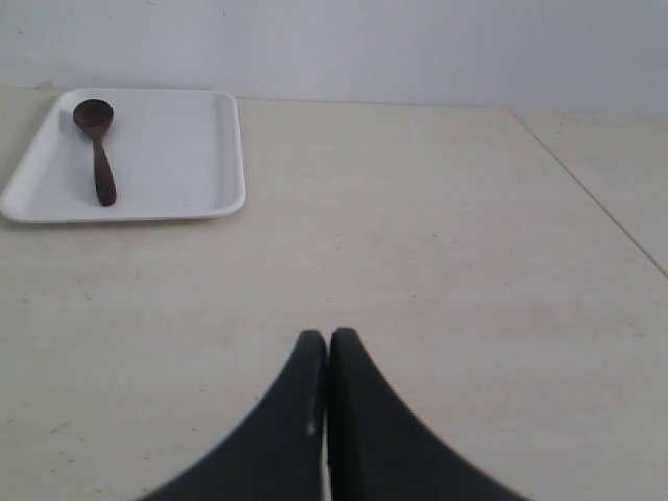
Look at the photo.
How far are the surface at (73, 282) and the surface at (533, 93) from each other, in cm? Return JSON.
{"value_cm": 60.5}
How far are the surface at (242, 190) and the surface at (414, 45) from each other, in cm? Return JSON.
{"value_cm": 31.5}
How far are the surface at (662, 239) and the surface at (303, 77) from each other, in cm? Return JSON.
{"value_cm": 43.2}
